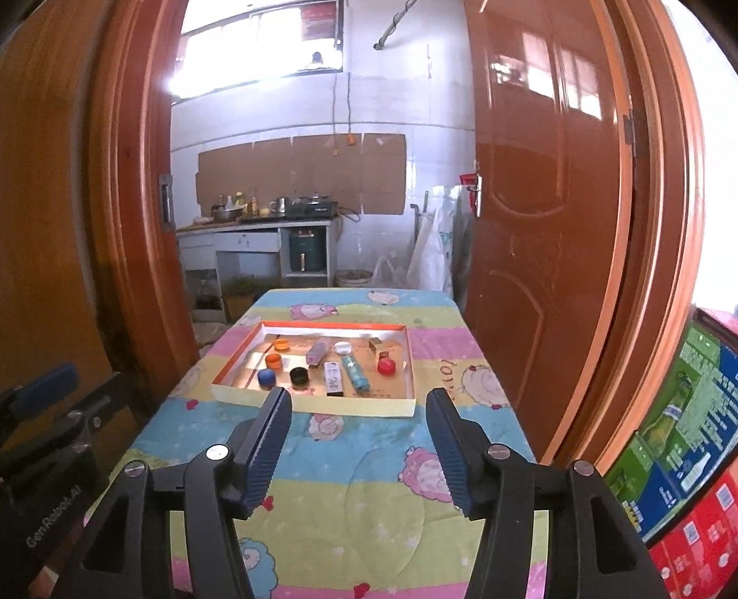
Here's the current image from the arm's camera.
what depth is the open wooden door near column 541, row 227 at
(Unit: inches)
=> 27.5
Can you tell me which is farther away, the point at column 317, row 129 or the point at column 576, row 298?
=> point at column 317, row 129
Kindly provide the distance between the point at column 607, row 294 and the open wooden door near column 541, row 227. (Unit: inches)
=> 12.0
From the camera's point of view, which is nearer: the point at column 465, row 112 or the point at column 341, row 362?
=> point at column 341, row 362
I need to know which of the point at column 507, row 104 and the point at column 616, row 294 is farther from the camera.
=> point at column 507, row 104
